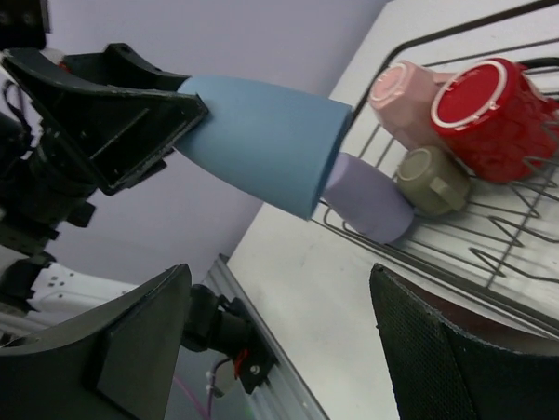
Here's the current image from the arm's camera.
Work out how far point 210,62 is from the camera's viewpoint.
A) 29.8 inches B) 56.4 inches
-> A
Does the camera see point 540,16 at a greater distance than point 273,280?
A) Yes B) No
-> B
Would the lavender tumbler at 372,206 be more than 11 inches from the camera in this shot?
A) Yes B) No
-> A
